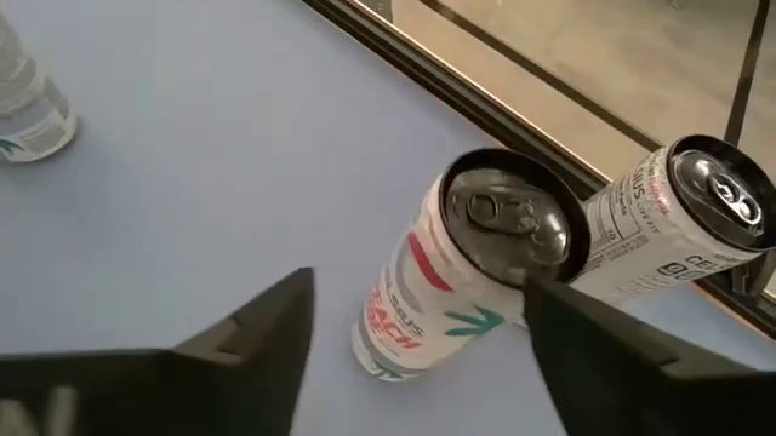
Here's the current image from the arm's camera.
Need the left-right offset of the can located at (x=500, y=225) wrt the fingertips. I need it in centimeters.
Right: 2.6 cm
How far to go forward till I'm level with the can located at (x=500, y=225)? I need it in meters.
0.029 m
